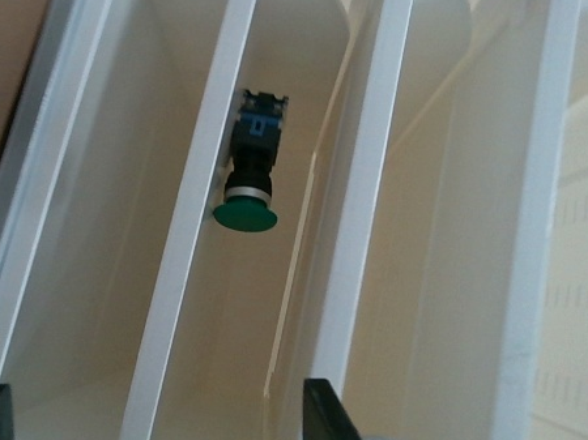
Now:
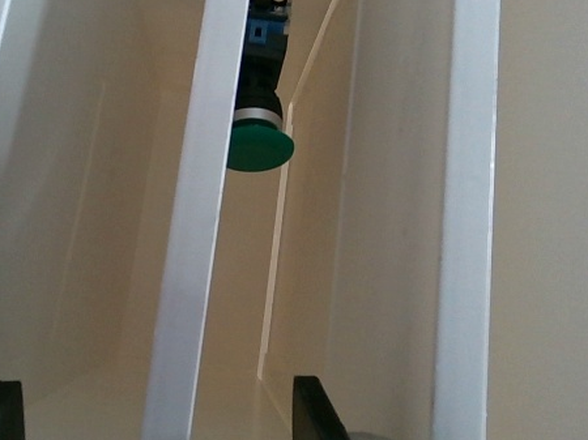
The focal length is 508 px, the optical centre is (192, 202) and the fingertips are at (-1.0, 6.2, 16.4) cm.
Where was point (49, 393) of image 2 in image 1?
[85, 384]
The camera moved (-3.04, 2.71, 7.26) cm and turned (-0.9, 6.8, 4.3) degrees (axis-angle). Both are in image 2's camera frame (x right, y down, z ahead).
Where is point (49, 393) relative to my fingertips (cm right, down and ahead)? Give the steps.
In image 1: (85, 384)
Lens distortion: small, but there's too little parallax to triangulate reliably
Estimated depth ≈ 25.3 cm
Right of the camera = (x - centre x) · depth / focal length = (49 - 192) · 25.3 / 508 = -7.1 cm
Down from the camera = (y - centre y) · depth / focal length = (393 - 202) · 25.3 / 508 = 9.5 cm
From the fingertips = (right, down, depth) - fingertips = (-7.1, 9.5, 25.3) - (-1.0, 6.2, 16.4) = (-6.1, 3.3, 8.9) cm
If I closed now, would that point be between the fingertips? no
